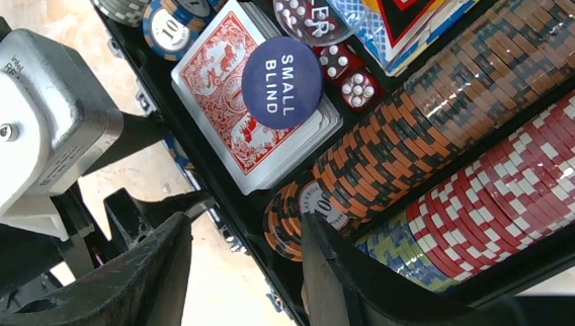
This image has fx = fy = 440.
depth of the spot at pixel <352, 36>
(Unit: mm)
That's 216 mm.
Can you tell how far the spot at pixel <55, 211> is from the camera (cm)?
16.7 cm from the camera.
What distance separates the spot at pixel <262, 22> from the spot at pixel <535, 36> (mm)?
Roughly 134 mm in a straight line.
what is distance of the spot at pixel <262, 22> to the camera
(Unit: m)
Depth: 0.241 m.
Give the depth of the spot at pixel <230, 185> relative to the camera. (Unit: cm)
It's 25.0 cm away.
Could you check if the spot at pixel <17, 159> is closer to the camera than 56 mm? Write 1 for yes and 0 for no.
0
